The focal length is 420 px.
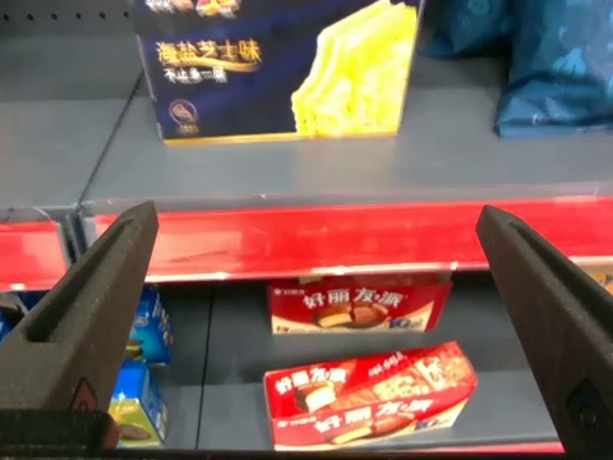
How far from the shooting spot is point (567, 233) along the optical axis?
290mm

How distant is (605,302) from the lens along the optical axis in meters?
0.09

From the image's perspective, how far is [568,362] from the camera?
85 millimetres

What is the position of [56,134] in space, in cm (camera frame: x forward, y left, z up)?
(31.2, 19.2, 7.3)

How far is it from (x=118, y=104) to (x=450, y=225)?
288 mm

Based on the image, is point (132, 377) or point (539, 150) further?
point (132, 377)

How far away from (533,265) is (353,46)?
25.0cm

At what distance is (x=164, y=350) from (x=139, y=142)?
45.0 cm

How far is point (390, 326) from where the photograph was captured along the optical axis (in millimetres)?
724

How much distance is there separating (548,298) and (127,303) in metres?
0.10

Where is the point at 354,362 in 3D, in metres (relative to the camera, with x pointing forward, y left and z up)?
(0.566, -0.065, -0.179)

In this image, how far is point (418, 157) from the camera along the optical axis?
12.26 inches

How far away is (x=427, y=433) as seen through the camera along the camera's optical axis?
2.017 ft

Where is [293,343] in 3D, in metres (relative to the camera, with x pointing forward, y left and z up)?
(0.708, 0.023, -0.192)

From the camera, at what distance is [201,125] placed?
0.32 m

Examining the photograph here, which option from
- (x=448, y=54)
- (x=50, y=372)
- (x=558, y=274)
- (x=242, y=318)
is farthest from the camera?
(x=242, y=318)

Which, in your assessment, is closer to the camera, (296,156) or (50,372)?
(50,372)

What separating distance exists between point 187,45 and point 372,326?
564 mm

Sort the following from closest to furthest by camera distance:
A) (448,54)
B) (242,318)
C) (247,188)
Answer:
(247,188) < (448,54) < (242,318)

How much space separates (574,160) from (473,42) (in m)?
0.18

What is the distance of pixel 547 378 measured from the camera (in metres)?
0.09

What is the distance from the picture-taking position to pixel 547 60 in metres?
0.32

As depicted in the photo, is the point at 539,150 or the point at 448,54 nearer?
the point at 539,150
